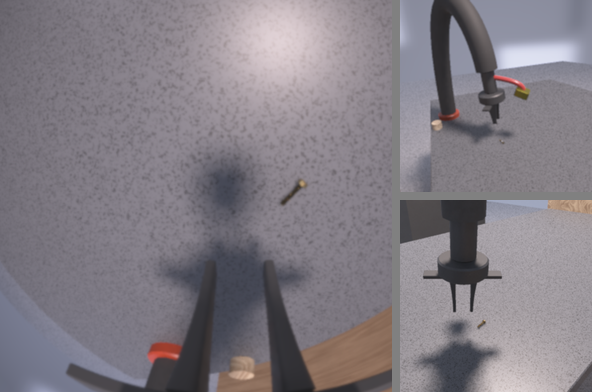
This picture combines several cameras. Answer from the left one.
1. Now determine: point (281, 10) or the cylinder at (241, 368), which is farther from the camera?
cylinder at (241, 368)
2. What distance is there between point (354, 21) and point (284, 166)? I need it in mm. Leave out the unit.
121
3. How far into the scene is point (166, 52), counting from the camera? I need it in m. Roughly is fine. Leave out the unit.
0.13
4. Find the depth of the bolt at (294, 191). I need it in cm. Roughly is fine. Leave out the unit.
14
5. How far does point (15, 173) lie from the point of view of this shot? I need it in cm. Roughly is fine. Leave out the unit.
22
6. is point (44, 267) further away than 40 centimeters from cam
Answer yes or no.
No.
